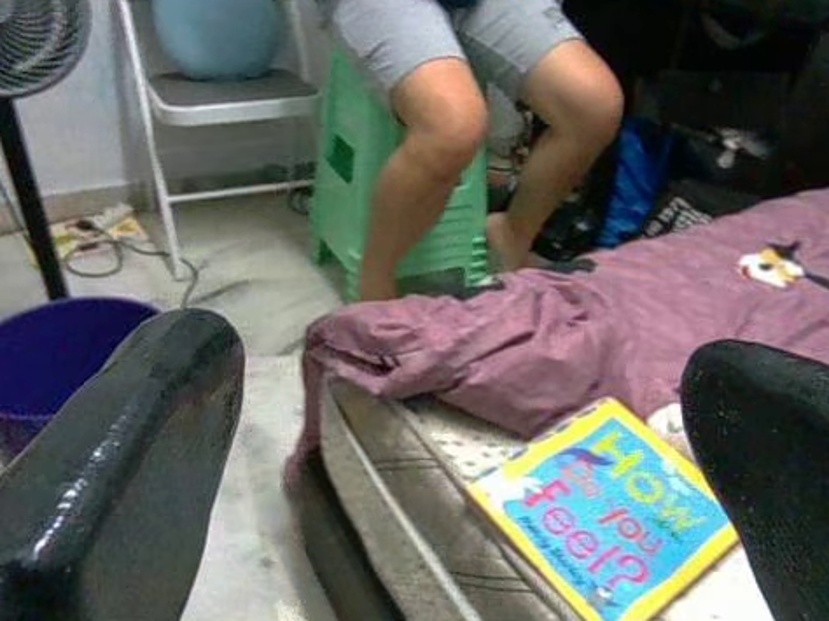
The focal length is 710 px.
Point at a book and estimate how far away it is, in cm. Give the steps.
Location: (616, 516)
Opposite edges: (542, 436), (681, 591)
Size in pixels = sqrt((681 - 542)^2 + (591 - 436)^2) = 208 px
Actual size ≈ 16.7 cm
Depth = focal length * actual size / size in pixels = 710 * 16.7 / 208 = 57.0 cm
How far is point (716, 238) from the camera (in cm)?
102.6
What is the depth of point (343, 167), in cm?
141.0
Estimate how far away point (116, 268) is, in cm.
157.7
